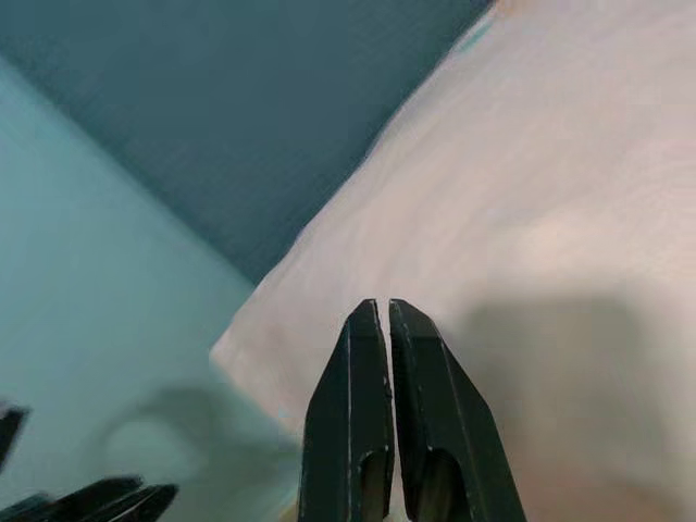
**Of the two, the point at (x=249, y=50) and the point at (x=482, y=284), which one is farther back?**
point at (x=249, y=50)

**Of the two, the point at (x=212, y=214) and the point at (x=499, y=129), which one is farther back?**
point at (x=212, y=214)

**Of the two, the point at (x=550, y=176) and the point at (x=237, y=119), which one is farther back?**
point at (x=237, y=119)

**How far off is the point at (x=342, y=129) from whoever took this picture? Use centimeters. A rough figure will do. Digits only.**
37

